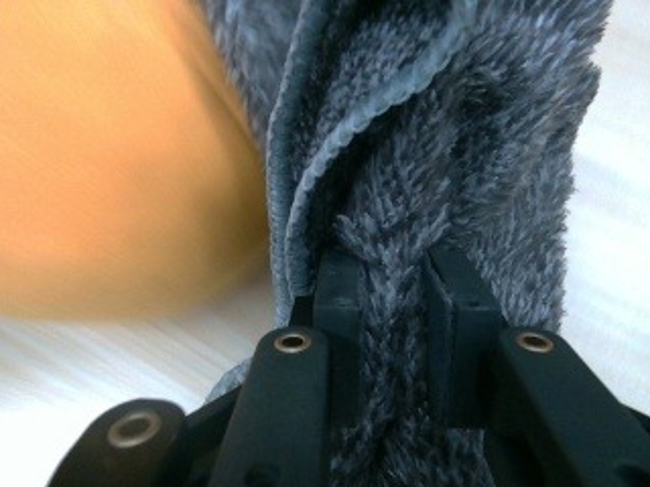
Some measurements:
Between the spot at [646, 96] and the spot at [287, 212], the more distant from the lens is the spot at [646, 96].
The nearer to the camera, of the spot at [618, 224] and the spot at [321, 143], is the spot at [321, 143].
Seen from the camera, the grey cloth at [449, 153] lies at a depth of nine centimetres.
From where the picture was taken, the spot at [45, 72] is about eight centimetres away.
